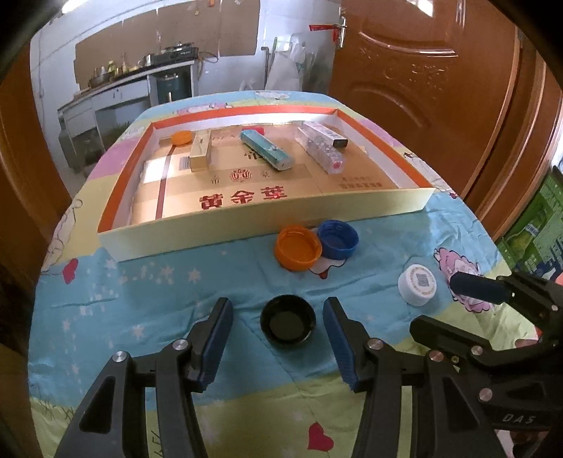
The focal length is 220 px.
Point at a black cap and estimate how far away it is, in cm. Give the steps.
Location: (288, 326)
Edge pixels: (265, 336), (309, 304)
Span in the image = sqrt((309 - 265)^2 + (336 - 304)^2) = 54 px
Actual span: about 3.0 cm
Depth = focal length * actual span / span in the image = 220 * 3.0 / 54 = 12.2 cm
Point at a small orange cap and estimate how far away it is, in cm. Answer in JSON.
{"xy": [182, 137], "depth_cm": 24.0}
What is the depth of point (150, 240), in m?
0.129
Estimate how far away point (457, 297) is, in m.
0.135
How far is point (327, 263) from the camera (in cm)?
14.8
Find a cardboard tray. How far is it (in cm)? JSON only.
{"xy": [246, 220], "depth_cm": 14.3}
